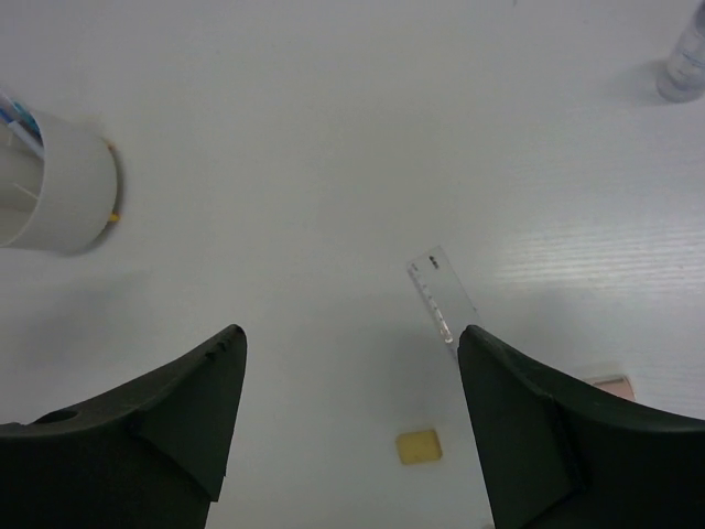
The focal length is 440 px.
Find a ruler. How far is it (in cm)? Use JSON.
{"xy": [444, 297], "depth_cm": 35.1}
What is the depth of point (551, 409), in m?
0.079
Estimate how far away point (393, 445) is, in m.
0.360
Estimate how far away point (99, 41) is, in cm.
53.2
